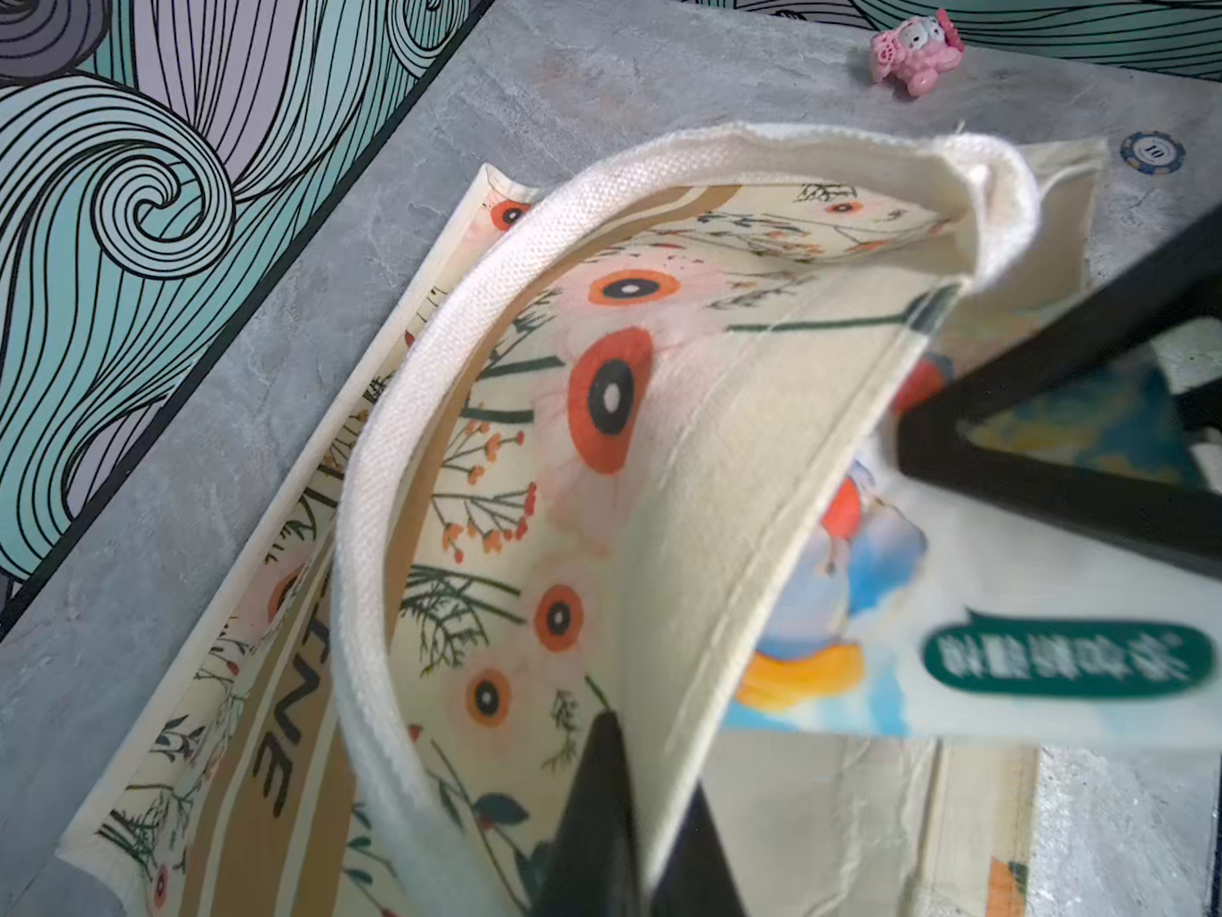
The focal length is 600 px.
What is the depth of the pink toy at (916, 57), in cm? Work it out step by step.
Physical span ~ 6.0 cm
Opposite edges: (901, 26), (931, 88)
Span in pixels = sqrt((931 - 901)**2 + (88 - 26)**2) = 69 px
Distance = focal length * physical span / span in pixels = 600 * 6.0 / 69 = 52.2 cm
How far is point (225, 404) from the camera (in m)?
0.480
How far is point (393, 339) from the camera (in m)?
0.490
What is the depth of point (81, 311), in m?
0.447
